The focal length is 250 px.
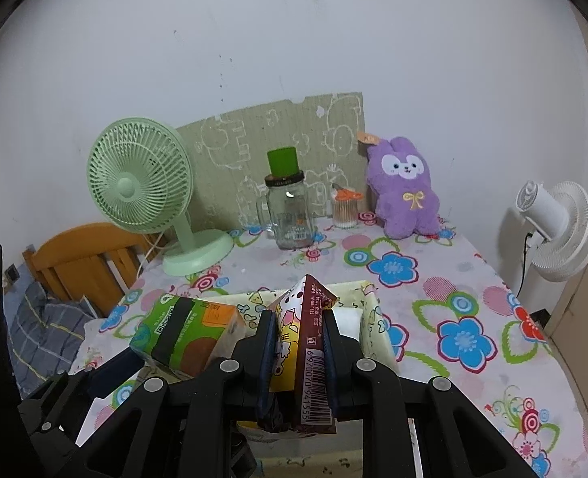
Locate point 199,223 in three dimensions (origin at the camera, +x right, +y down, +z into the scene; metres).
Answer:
(-0.247, -0.044, 0.618)

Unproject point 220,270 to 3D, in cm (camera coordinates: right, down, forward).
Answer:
(-14.0, 5.9, 45.6)

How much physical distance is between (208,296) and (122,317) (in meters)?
0.190

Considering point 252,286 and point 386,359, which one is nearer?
point 386,359

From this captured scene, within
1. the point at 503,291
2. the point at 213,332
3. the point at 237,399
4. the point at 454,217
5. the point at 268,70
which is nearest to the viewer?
the point at 237,399

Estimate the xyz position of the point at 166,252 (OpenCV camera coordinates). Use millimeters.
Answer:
(-298, 28, 529)

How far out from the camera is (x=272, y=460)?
148mm

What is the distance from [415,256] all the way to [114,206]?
1.748 ft

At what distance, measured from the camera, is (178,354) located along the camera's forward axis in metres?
0.123

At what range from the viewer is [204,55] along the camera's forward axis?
0.420 m

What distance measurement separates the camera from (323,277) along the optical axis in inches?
15.19

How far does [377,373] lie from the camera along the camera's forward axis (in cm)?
6.8

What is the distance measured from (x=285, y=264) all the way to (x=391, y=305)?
0.203 m

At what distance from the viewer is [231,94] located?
47.1 cm

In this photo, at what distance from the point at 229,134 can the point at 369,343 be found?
51.0cm

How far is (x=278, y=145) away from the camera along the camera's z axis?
0.527 m

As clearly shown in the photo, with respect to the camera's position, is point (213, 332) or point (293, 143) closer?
point (213, 332)

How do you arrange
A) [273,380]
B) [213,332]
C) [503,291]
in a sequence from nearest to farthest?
[273,380] → [213,332] → [503,291]

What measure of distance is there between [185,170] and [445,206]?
0.605 m

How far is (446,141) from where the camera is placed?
488mm

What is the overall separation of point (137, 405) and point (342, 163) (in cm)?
55.8

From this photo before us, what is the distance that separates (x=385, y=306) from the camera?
30.4 centimetres

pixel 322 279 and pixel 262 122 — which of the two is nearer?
pixel 322 279
